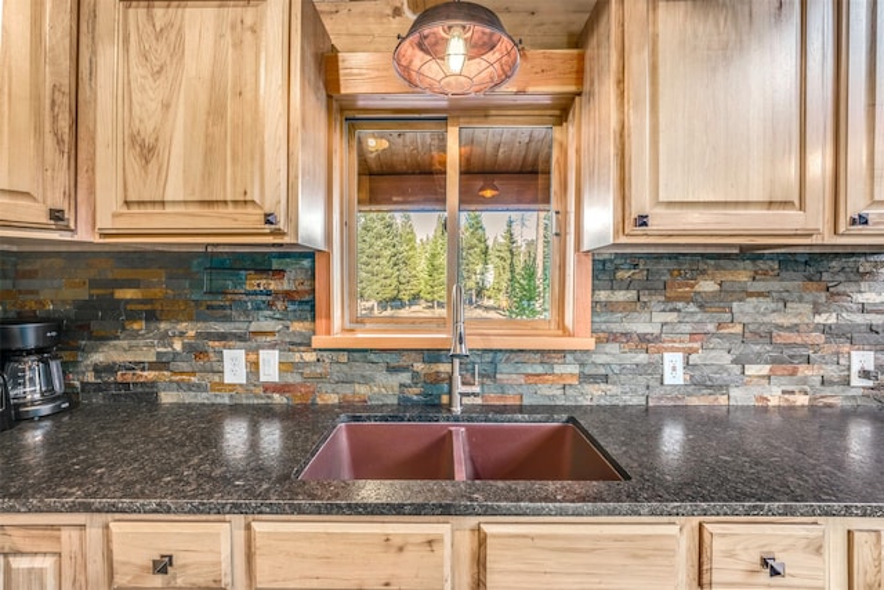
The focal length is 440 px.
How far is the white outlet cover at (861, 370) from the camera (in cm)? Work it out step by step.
Edges: (863, 350), (863, 387)
Physical size ≈ 12.6 cm
Size in the image = 387 - 350 = 37 px
Distance from the camera = focal length · physical size / size in the image = 440 · 12.6 / 37 = 149.8 cm
